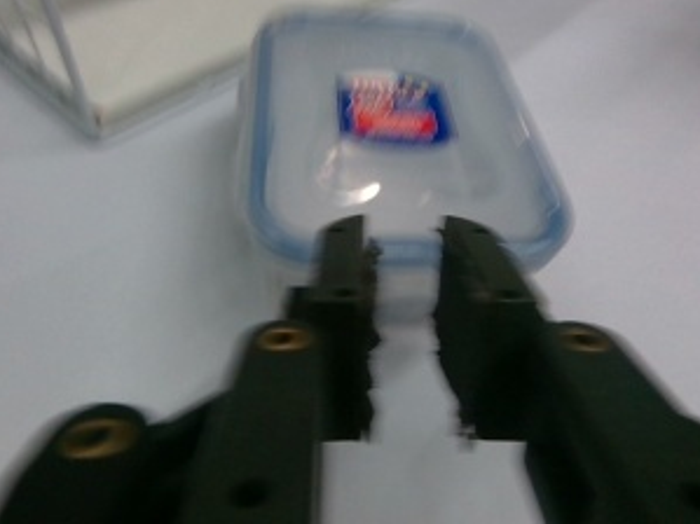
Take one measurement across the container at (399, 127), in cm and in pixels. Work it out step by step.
Real size ~ 9.2 cm
Edge pixels: (242, 160), (549, 168)
Apparent size = sqrt((549 - 242)**2 + (168 - 160)**2) = 307 px
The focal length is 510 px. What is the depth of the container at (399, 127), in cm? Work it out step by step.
Depth = focal length * real size / apparent size = 510 * 9.2 / 307 = 15.3 cm
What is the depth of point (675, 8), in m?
0.358
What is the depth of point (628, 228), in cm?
21.4
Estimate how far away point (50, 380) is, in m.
0.148
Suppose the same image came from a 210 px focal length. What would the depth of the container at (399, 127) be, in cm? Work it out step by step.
Depth = focal length * real size / apparent size = 210 * 9.2 / 307 = 6.3 cm
